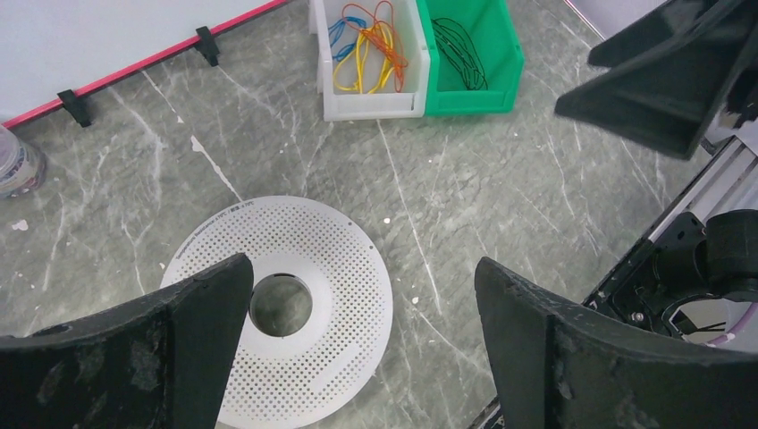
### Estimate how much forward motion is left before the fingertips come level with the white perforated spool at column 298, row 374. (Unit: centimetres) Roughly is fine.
2 cm

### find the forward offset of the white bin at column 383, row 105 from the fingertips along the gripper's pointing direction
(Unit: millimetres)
304 mm

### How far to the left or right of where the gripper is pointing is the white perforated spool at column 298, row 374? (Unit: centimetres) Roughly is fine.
6 cm left

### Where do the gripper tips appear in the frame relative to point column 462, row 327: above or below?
above

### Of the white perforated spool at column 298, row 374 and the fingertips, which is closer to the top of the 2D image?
the fingertips

